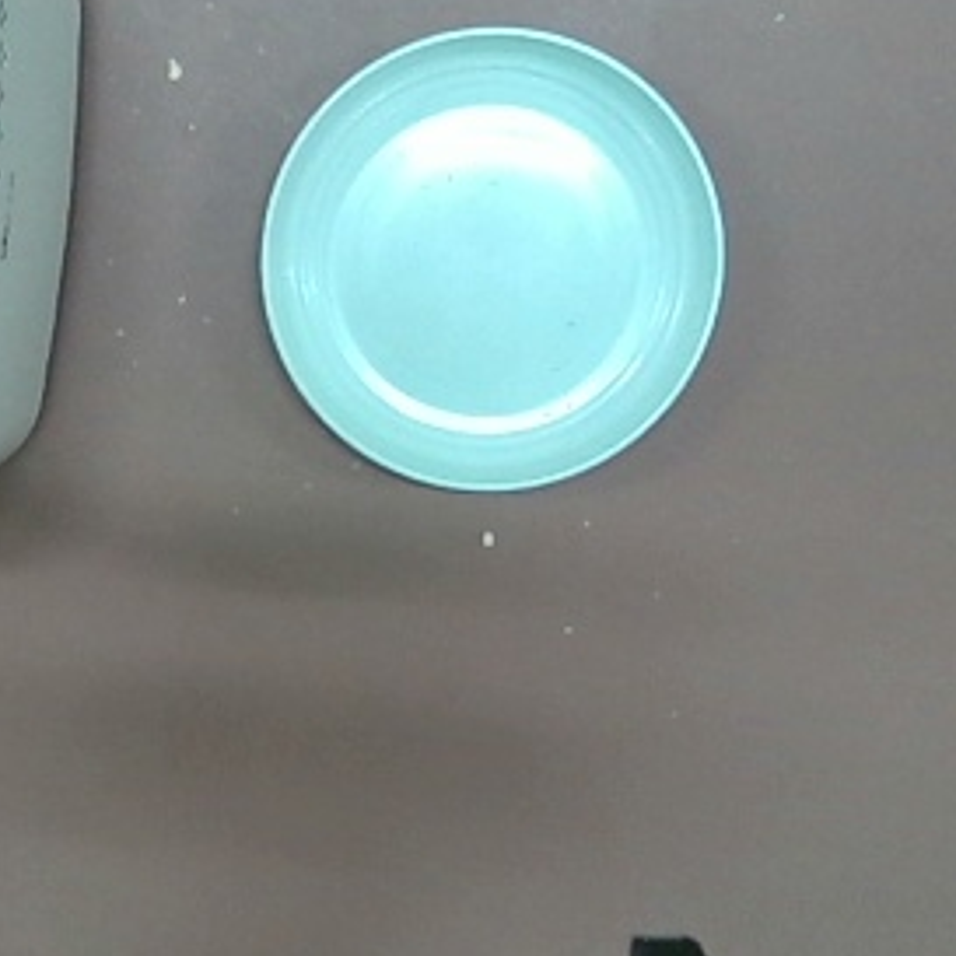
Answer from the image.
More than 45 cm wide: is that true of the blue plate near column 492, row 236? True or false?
false
